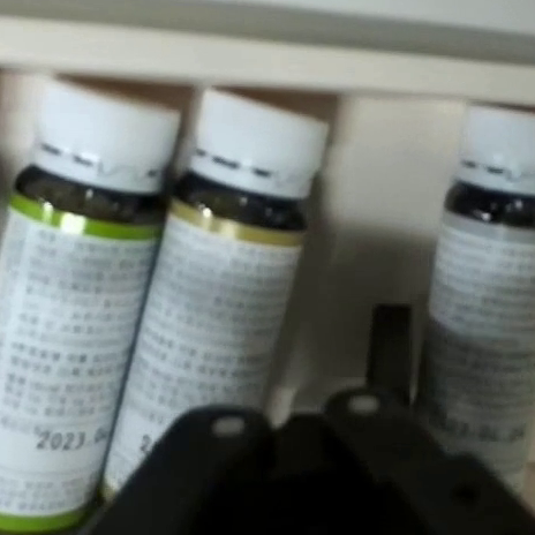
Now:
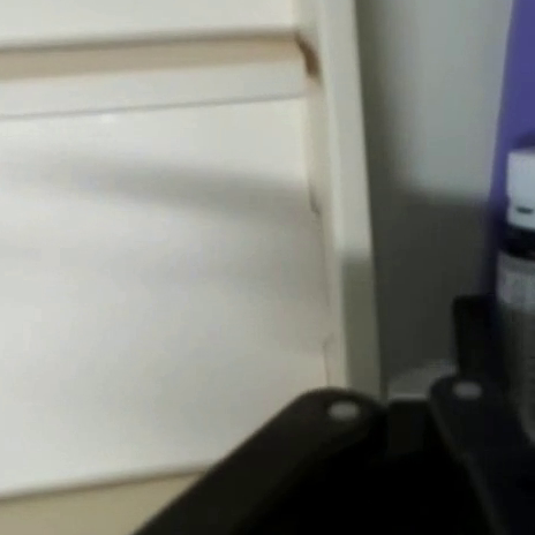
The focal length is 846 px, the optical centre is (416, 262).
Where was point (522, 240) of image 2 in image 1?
moved
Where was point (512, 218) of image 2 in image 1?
moved
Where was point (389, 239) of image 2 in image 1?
out of view
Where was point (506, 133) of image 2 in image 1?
out of view
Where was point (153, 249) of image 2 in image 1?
out of view
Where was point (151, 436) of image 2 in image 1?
out of view
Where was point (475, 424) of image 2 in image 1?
on the gripper
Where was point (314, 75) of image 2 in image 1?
out of view
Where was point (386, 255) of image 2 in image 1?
out of view
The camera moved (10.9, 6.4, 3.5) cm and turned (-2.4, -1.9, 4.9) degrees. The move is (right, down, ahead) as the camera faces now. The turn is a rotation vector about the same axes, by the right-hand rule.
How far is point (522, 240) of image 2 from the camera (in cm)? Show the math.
Match in image 1: it moved, so can't triangulate
Estimated depth ≈ 16.8 cm
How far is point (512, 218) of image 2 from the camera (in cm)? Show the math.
Match in image 1: it moved, so can't triangulate
Estimated depth ≈ 17.0 cm
